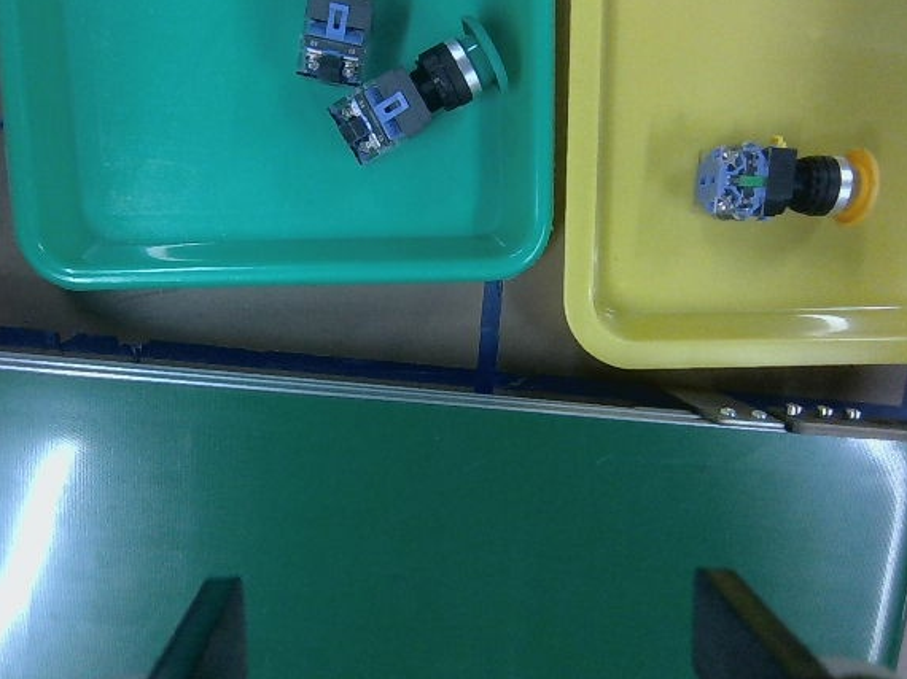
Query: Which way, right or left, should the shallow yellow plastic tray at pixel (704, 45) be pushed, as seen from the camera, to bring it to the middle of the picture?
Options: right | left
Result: left
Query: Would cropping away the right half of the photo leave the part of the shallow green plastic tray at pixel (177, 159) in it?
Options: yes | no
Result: yes
